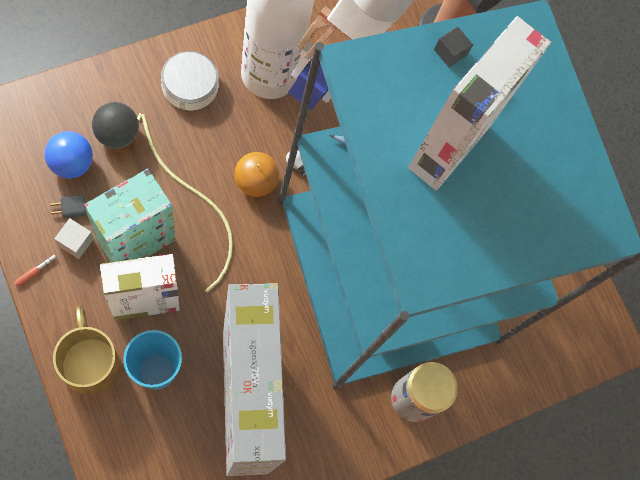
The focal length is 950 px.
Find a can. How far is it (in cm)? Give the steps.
Location: (189, 80)
Endpoints: (190, 51), (190, 110)
Apparent span = 110 − 51 = 59 px
Real span ≈ 8.9 cm
Depth = focal length × real span / apparent span = 950 × 8.9 / 59 = 143.3 cm
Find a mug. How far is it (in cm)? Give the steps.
Location: (86, 358)
Endpoints: (65, 335), (109, 386)
Apparent span = √((109 − 65)² + (386 − 335)²) = 67 px
Real span ≈ 9.1 cm
Depth = focal length × real span / apparent span = 950 × 9.1 / 67 = 129.0 cm
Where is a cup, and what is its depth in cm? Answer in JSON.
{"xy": [152, 359], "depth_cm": 131.2}
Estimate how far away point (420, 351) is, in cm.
134.6
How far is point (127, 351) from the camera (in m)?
1.212
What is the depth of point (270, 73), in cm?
136.7
